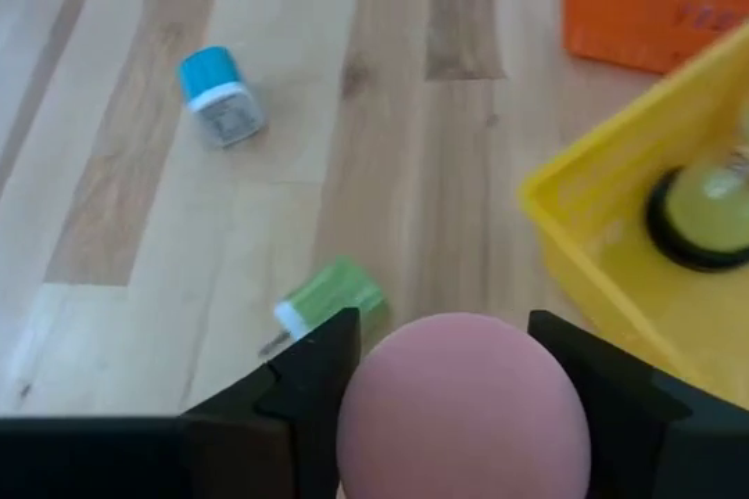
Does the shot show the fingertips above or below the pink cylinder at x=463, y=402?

above

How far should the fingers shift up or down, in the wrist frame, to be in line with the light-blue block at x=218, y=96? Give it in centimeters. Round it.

up by 5

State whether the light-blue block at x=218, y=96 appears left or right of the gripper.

left

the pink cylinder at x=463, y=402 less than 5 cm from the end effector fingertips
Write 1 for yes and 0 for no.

1

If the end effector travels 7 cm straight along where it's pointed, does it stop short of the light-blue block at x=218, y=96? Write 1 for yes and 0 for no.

1

